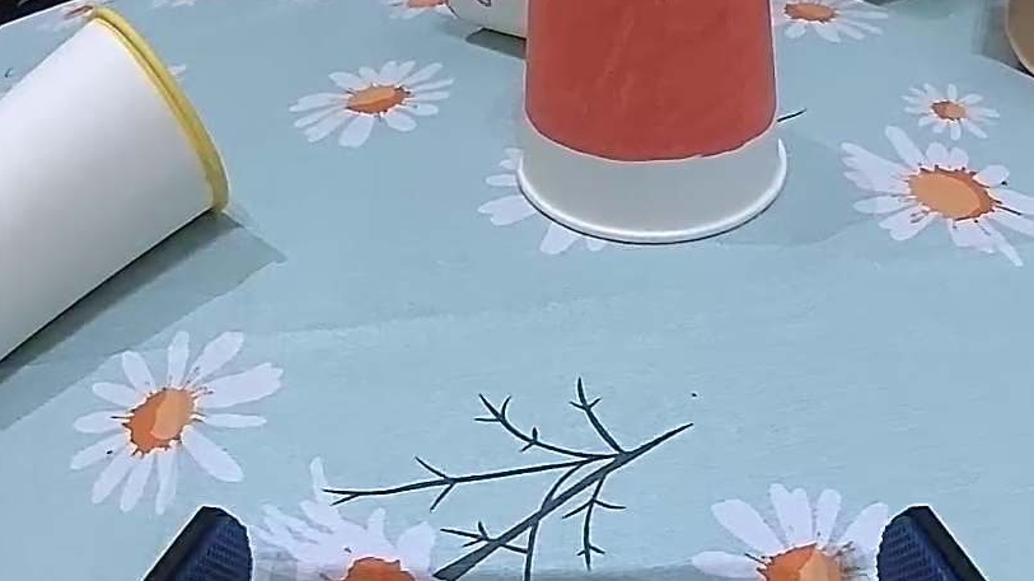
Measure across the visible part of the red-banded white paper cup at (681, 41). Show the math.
Physical size ≈ 6.0 cm
Endpoints: (524, 41), (772, 41)
Size in pixels = 772 - 524 = 248 px
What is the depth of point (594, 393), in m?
0.163
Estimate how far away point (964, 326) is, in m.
0.168
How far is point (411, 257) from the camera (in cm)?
20.1
